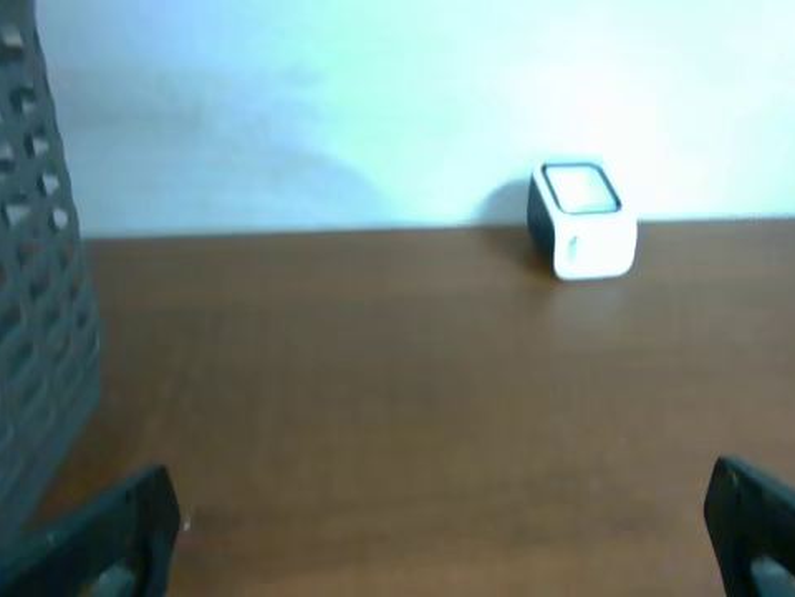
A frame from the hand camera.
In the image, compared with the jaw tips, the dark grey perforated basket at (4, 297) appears higher.
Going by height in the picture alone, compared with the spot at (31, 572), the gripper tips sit higher.
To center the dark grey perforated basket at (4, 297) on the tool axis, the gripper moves 217mm to the left and 42mm down.
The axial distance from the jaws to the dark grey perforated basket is 163mm.
